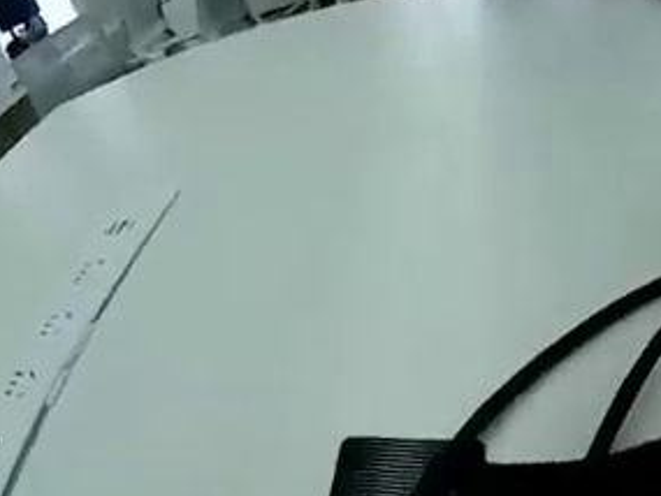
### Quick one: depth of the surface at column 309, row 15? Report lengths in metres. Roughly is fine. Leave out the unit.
0.63

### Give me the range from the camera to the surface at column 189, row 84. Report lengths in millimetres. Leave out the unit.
546

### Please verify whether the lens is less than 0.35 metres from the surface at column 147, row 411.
Yes.

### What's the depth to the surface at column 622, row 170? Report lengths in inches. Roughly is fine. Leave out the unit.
8

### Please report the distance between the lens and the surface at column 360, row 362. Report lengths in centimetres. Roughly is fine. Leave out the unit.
17

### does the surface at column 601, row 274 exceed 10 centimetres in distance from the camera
Yes.

